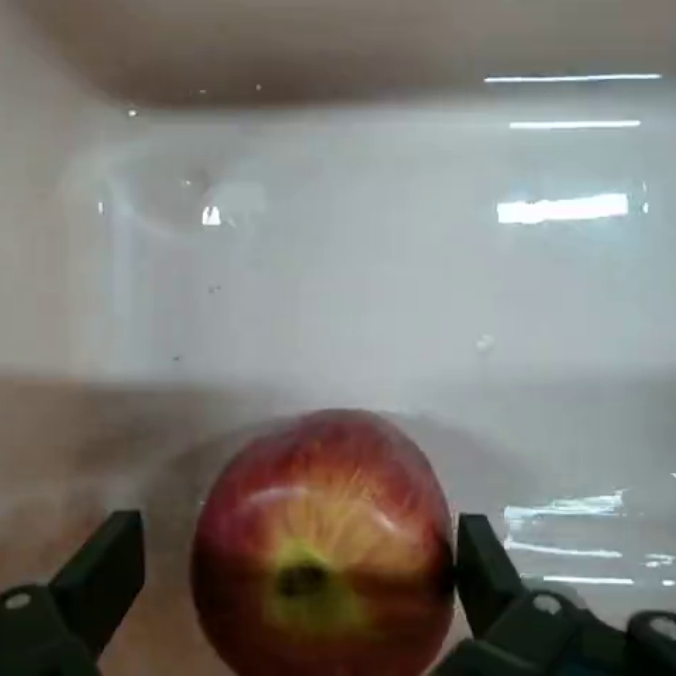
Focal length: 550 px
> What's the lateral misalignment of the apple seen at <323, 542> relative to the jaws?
7 millimetres to the right
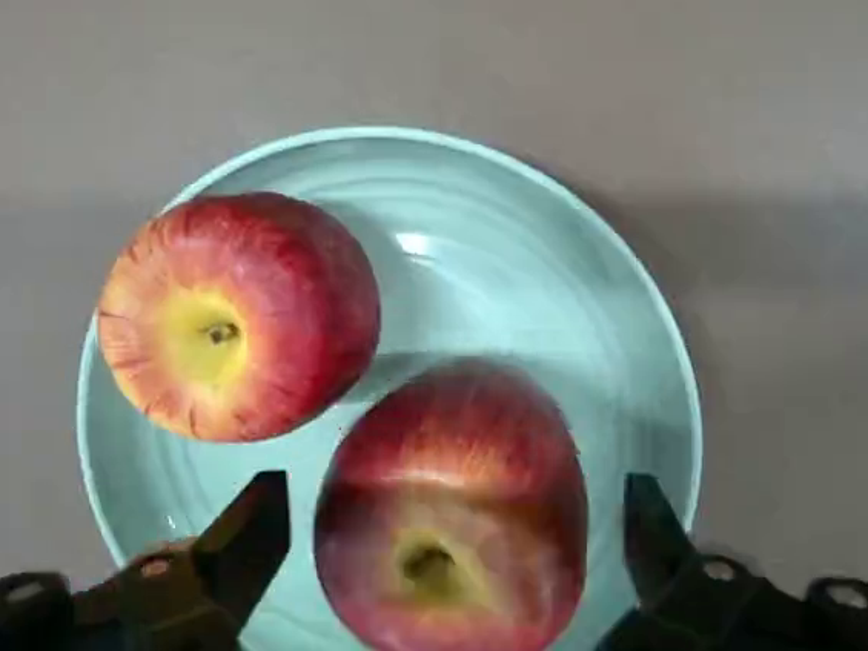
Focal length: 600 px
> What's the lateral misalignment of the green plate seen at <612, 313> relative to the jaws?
45 millimetres to the right
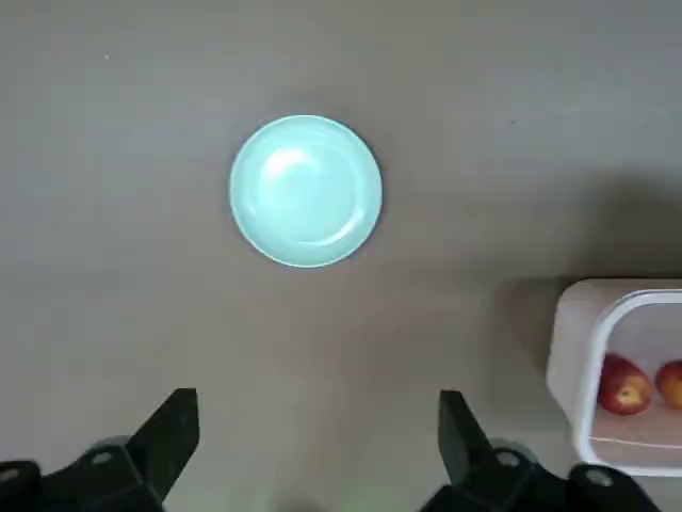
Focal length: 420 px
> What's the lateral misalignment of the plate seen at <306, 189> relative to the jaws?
48 millimetres to the left
